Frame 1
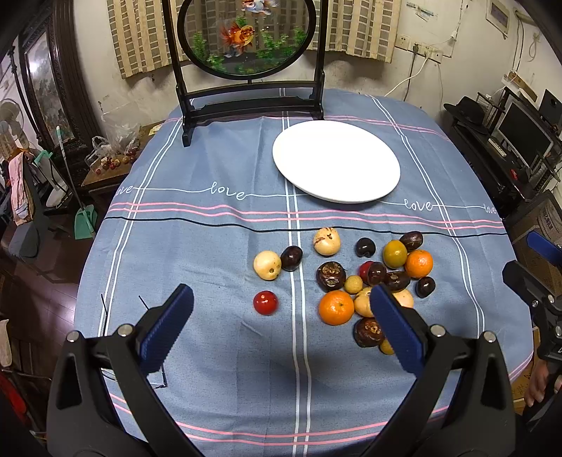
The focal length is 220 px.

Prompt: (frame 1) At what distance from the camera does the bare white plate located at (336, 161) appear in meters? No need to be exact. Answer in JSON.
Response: {"answer_m": 0.42}

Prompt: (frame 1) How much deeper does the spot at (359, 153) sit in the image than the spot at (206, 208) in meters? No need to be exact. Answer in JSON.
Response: {"answer_m": 0.09}

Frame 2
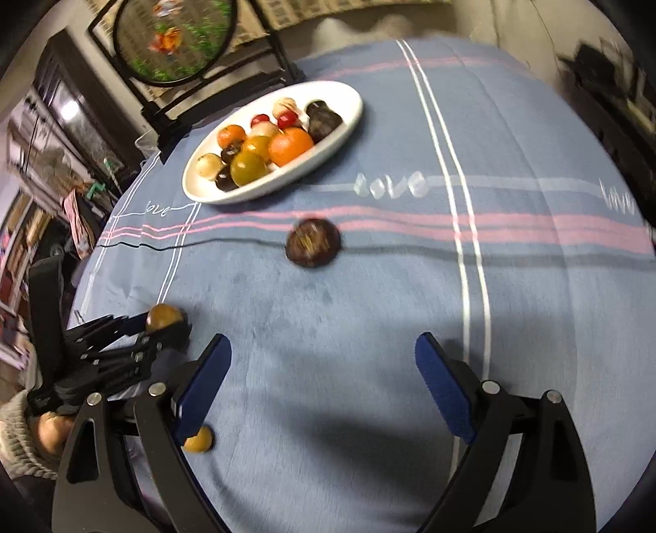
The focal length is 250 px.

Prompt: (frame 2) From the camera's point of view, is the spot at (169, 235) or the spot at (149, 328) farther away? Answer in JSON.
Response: {"answer": "spot at (169, 235)"}

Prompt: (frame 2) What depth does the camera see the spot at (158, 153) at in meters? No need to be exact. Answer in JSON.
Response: {"answer_m": 0.50}

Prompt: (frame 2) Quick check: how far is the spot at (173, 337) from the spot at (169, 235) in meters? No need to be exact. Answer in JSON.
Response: {"answer_m": 0.17}

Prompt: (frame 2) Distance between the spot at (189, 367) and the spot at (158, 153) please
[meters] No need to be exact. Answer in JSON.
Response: {"answer_m": 0.67}

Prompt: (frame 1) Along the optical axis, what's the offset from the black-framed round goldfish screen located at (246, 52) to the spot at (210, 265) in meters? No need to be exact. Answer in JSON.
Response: {"answer_m": -0.08}

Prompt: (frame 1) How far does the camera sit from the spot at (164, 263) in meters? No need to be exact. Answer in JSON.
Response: {"answer_m": 0.29}

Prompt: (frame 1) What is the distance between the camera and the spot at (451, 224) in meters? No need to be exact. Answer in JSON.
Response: {"answer_m": 0.33}

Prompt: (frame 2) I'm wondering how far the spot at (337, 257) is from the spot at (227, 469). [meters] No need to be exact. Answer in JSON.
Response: {"answer_m": 0.19}

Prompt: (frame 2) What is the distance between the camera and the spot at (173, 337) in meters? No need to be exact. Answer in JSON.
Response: {"answer_m": 0.19}

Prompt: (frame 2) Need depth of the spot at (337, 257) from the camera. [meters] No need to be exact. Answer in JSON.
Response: {"answer_m": 0.19}

